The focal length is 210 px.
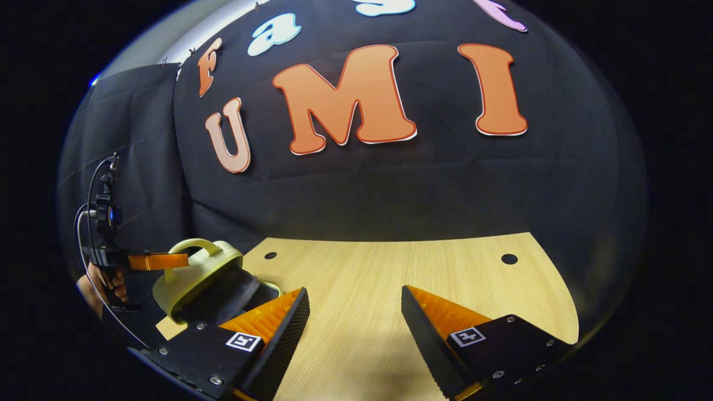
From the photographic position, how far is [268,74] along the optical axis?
0.452 metres

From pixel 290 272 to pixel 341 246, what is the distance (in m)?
0.210

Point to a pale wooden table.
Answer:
[422,285]

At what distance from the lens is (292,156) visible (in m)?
0.568

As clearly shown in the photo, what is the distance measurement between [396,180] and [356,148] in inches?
5.57

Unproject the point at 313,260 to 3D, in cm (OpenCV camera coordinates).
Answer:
(-14.3, 22.7, 63.3)

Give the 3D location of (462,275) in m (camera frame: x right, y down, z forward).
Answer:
(0.286, 0.227, 0.448)

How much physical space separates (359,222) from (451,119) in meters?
0.434

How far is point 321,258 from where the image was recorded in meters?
0.634

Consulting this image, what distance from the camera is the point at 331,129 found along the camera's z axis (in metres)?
0.493

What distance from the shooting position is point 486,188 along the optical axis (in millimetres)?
460

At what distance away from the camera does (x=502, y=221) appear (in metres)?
0.499

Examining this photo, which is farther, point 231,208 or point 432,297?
point 231,208

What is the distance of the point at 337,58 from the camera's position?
1.266ft

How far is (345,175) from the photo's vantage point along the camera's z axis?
0.557 m

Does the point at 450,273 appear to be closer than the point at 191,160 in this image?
Yes

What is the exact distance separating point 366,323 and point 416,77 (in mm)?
644

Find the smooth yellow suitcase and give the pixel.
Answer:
(197, 273)

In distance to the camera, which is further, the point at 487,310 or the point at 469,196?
the point at 469,196
